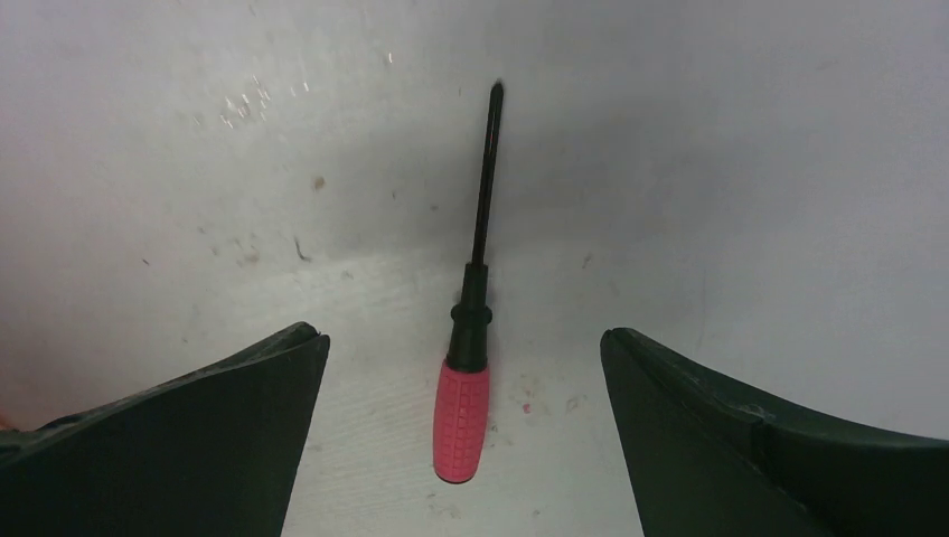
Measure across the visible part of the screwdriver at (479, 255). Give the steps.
Actual size ≈ 16.4 cm
Endpoints: (452, 483), (500, 80)
Apparent size = √((500 − 452)² + (483 − 80)²) = 406 px
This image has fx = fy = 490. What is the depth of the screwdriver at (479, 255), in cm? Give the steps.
Depth = focal length × actual size / apparent size = 490 × 16.4 / 406 = 19.8 cm
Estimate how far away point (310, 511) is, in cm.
24.2
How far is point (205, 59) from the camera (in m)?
0.159
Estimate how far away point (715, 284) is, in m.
0.197
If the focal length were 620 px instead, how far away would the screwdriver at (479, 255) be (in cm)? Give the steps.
Depth = focal length × actual size / apparent size = 620 × 16.4 / 406 = 25.0 cm
